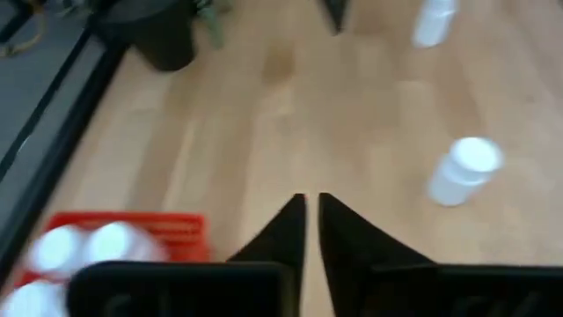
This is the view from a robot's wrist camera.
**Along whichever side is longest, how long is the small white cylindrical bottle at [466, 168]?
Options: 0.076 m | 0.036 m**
0.076 m

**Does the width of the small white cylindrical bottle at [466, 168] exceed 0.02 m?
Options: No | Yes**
Yes

